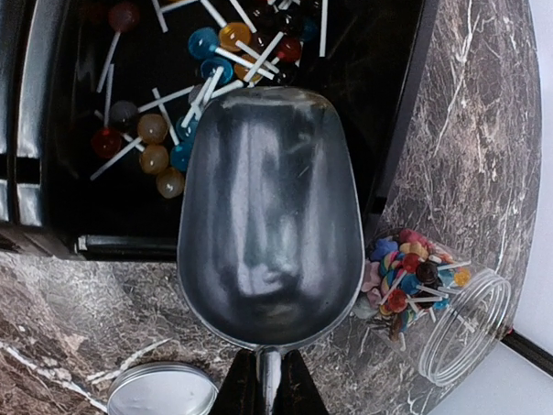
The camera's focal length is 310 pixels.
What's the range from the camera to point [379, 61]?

4.1 inches

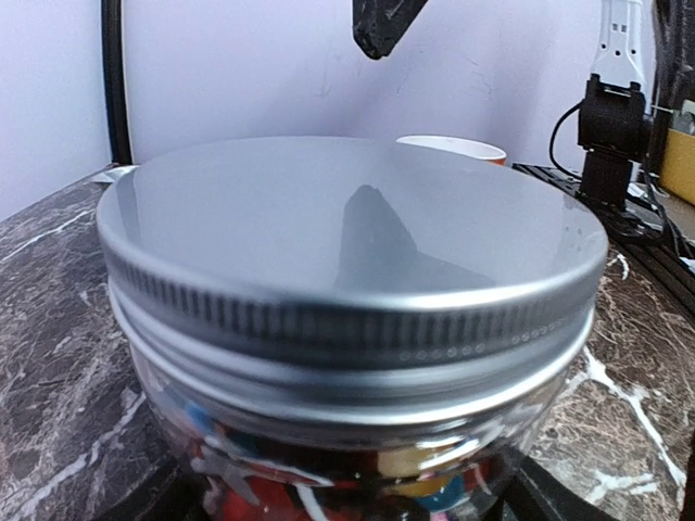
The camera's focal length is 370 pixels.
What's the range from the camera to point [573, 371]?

6.2 inches

